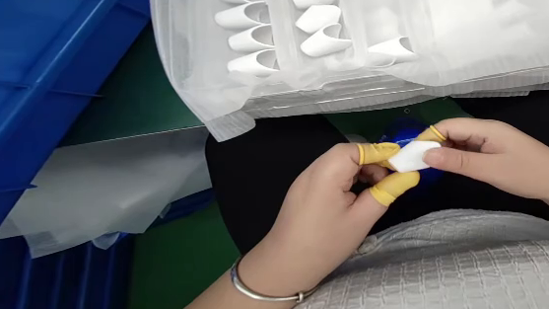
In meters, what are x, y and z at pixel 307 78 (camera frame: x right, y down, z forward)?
(0.017, -0.067, 0.223)

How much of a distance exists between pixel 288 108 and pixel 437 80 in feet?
0.46

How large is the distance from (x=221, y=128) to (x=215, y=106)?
60 mm

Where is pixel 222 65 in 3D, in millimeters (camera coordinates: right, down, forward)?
(-41, -89, 266)

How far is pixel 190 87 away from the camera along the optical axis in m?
0.26

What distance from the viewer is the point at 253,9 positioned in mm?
264

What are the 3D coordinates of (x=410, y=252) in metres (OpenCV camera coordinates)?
(0.115, 0.118, 0.288)

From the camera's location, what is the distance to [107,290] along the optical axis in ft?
4.54

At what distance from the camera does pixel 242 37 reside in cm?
25.8

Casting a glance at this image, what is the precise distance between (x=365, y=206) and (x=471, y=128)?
0.11m

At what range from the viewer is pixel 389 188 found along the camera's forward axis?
0.750 feet

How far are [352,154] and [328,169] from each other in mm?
19

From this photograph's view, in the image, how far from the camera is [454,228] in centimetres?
30.7

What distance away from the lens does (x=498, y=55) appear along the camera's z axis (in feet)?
0.53

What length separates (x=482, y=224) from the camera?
0.988 feet

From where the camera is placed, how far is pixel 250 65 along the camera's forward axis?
0.830 ft
